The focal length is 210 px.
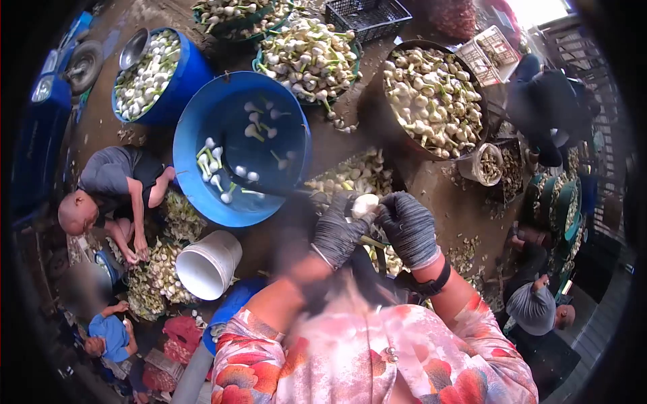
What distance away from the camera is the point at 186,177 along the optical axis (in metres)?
0.78

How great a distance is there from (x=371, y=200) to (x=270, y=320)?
0.881 feet

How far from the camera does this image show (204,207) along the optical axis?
779mm

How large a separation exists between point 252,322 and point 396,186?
2.954 feet

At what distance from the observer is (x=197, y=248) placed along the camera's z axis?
3.029 feet

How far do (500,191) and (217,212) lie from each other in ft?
6.15

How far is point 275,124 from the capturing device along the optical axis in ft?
2.79

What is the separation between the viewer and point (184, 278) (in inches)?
36.60

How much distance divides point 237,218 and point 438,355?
844 millimetres

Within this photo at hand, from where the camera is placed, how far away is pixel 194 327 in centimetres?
117.5

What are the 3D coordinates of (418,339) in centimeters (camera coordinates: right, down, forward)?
(11.7, 16.7, 19.9)

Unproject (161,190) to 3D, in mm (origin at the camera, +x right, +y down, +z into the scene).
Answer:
(-791, -74, 770)

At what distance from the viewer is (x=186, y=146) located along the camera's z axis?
752 millimetres

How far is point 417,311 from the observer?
0.26 m

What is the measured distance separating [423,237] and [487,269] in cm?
178.8

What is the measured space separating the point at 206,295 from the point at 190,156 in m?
0.74

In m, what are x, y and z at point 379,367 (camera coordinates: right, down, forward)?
(0.058, 0.173, 0.166)

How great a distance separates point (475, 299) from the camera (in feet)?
0.92
